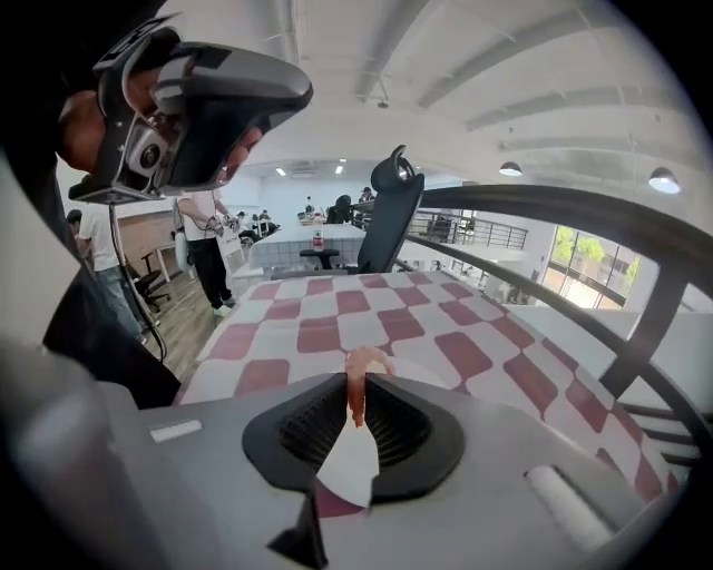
Between the surface at (301, 157) and the surface at (323, 148), how far is it in m?
Answer:
0.52 meters
I'm trying to tell which is farther from the camera, the surface at (273, 370) or the surface at (443, 302).
Answer:
the surface at (443, 302)
From the camera, how far is the surface at (323, 148) in m?
Answer:
2.97 meters
Is the camera more than 6 meters away from the surface at (428, 158)? Reply YES or NO.
Answer:
NO
